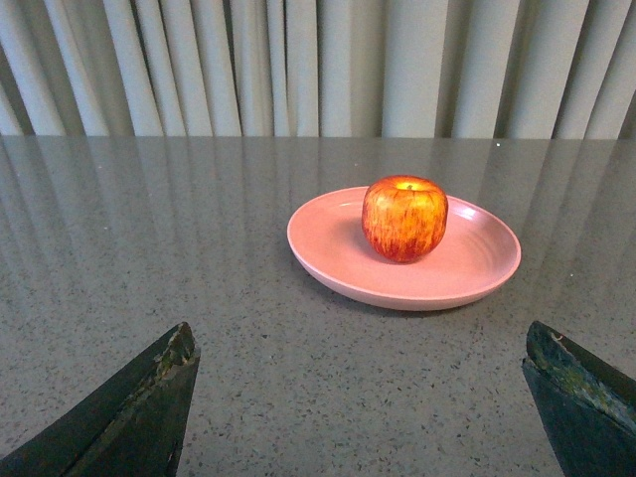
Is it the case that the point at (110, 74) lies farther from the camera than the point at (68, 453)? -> Yes
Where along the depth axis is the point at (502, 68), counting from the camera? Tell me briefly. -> I'd estimate 0.645 m.
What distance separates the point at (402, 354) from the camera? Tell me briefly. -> I'd estimate 0.248 m.
